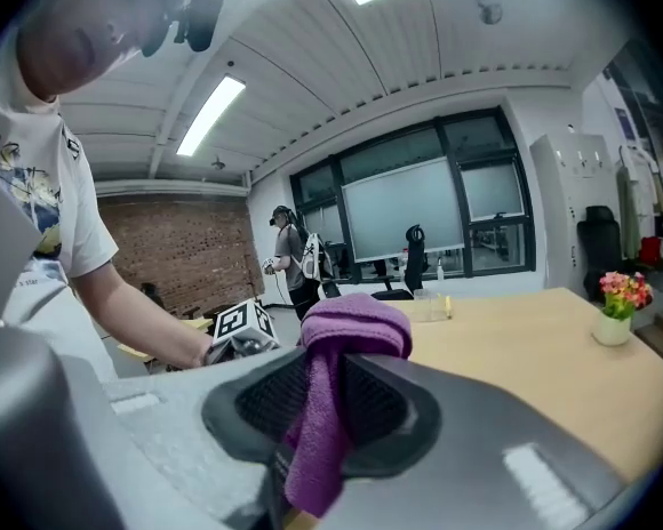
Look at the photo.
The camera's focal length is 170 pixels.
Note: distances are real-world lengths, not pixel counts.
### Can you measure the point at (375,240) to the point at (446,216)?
Approximately 103 cm.

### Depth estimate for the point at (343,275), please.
Approximately 290 cm.

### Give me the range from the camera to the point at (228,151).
Approximately 213 cm.

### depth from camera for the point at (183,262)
Approximately 225 cm.

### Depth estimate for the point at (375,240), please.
Approximately 254 cm.

